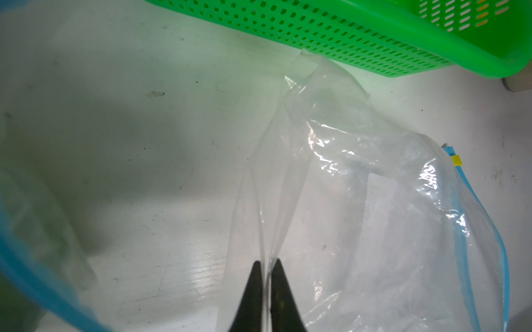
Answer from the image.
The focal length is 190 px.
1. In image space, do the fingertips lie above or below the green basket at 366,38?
below
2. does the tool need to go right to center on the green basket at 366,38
yes
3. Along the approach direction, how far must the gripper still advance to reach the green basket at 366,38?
110 millimeters
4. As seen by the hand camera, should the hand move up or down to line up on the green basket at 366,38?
up
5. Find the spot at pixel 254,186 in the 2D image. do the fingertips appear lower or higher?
lower
